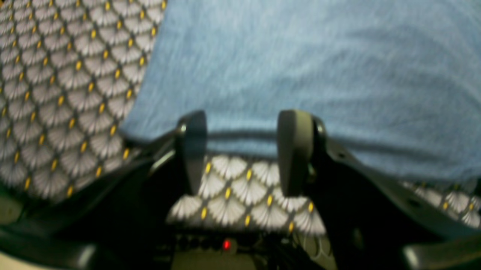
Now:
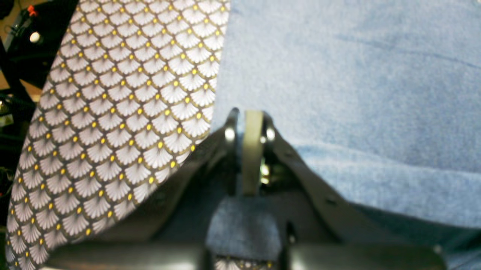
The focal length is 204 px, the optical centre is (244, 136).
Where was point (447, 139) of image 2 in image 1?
out of view
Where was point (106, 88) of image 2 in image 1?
out of view
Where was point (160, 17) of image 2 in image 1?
out of view
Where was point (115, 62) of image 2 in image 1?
out of view
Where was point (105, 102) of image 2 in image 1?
out of view
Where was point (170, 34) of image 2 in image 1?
out of view
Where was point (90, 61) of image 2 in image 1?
out of view
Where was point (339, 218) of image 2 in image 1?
on the gripper
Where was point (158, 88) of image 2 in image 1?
out of view
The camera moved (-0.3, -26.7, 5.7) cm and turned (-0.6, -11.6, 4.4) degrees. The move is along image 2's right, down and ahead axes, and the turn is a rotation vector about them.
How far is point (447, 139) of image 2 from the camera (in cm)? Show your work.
Same point in image 1: out of view, so can't triangulate
Depth by eye ~ 19.6 cm
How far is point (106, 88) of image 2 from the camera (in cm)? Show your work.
Same point in image 1: out of view, so can't triangulate
Depth by eye ~ 27.0 cm
